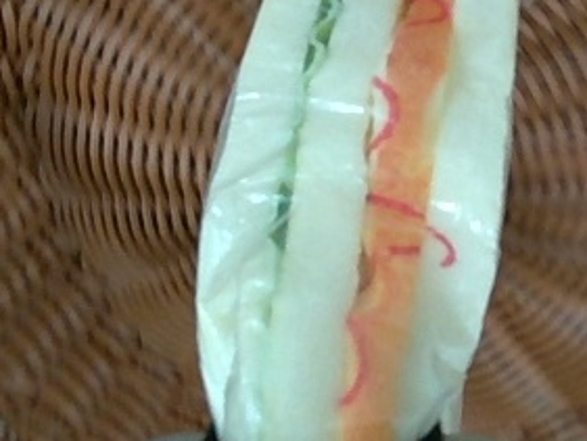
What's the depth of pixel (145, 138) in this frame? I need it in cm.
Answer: about 24.8 centimeters
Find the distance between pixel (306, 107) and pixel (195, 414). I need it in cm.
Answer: about 17.5 centimeters
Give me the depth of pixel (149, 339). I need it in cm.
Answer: about 28.2 centimeters
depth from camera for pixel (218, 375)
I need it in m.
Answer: about 0.131 meters
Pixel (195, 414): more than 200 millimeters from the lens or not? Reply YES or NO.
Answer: YES
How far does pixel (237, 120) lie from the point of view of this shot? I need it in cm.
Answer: about 13.9 centimeters
